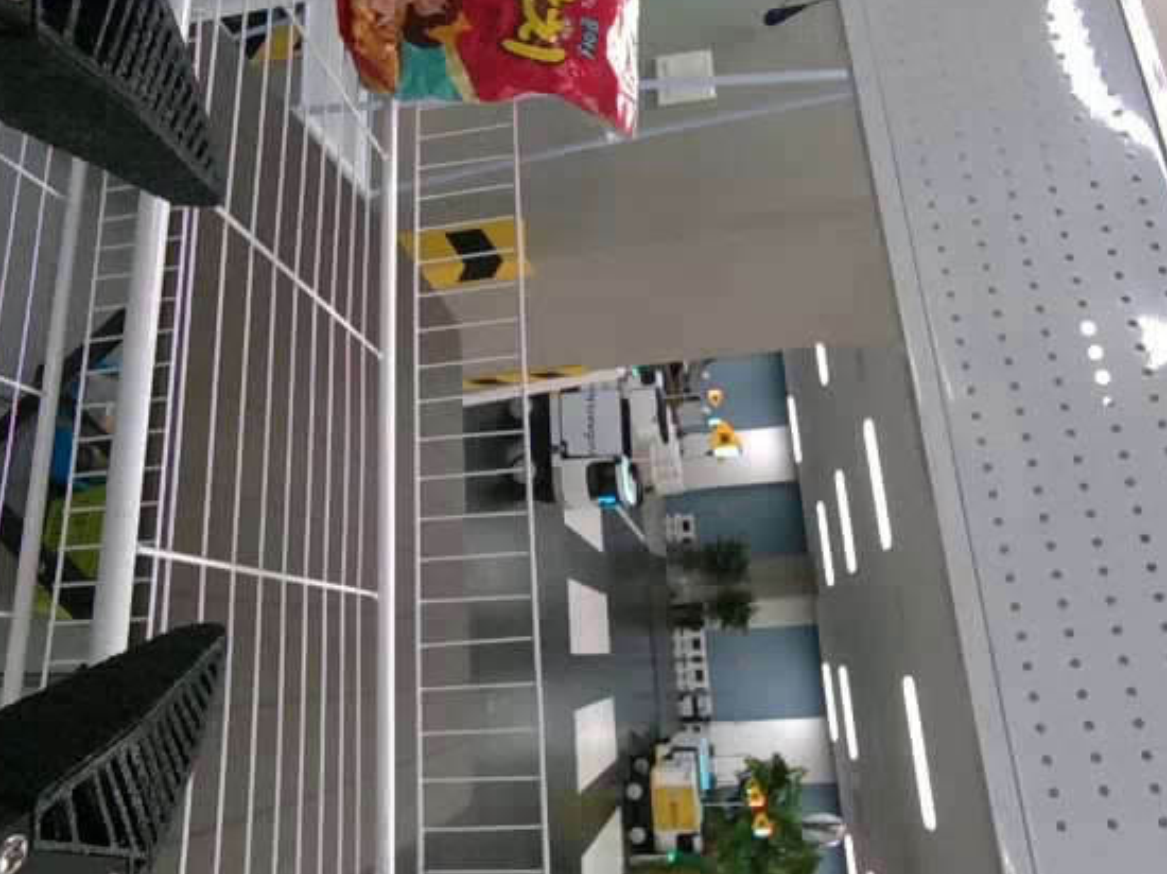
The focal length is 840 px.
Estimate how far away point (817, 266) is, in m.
1.844
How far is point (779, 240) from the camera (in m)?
1.732
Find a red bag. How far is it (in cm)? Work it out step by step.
Location: (501, 11)
Edges: (339, 4), (635, 32)
Apparent span = √((635 − 339)² + (32 − 4)²) = 297 px
True span ≈ 20.5 cm
Distance = focal length × true span / apparent span = 840 × 20.5 / 297 = 58.0 cm
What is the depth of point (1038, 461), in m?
0.486
